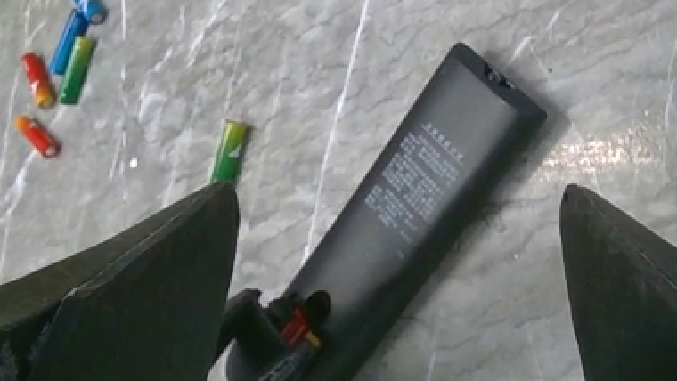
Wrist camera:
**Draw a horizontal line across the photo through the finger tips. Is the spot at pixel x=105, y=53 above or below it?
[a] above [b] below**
a

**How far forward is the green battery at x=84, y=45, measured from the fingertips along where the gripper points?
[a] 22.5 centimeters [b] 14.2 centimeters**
a

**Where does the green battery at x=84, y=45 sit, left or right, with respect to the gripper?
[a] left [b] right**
a

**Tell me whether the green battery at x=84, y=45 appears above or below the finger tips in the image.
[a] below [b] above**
b

